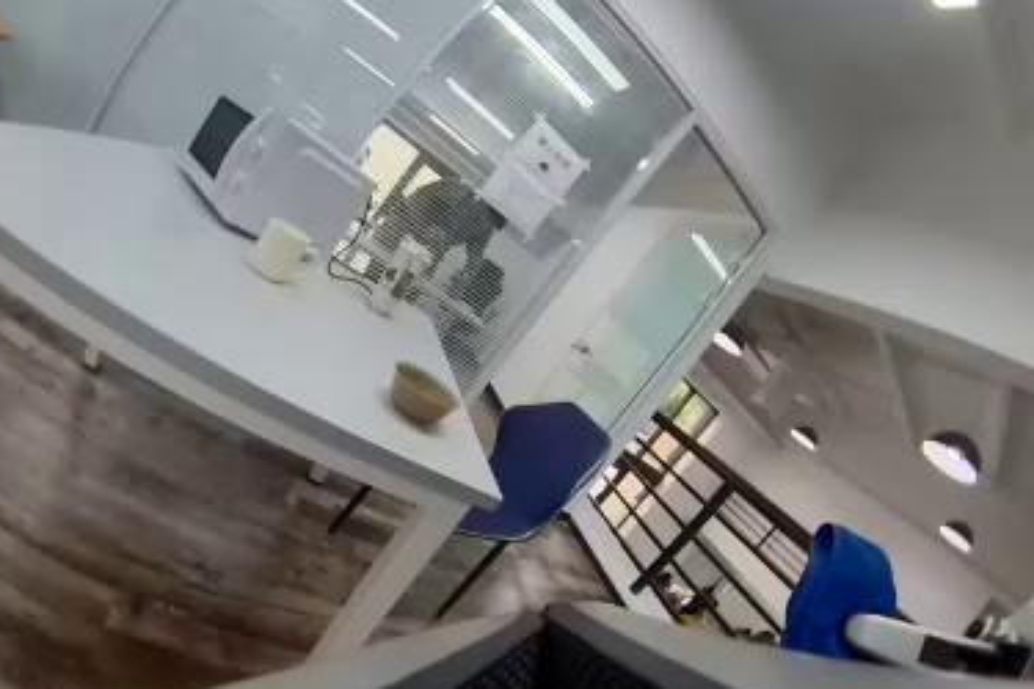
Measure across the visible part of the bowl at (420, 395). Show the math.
Physical size ≈ 9.2 cm
Edge pixels: (392, 379), (447, 416)
Apparent size = √((447 − 392)² + (416 − 379)²) = 66 px
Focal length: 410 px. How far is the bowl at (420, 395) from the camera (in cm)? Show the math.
Depth = focal length × physical size ÷ apparent size = 410 × 9.2 ÷ 66 = 57.2 cm
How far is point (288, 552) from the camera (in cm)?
108.7
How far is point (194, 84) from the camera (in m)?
1.079
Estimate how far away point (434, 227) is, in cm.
171.1
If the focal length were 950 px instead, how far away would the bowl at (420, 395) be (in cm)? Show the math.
Depth = focal length × physical size ÷ apparent size = 950 × 9.2 ÷ 66 = 132.4 cm
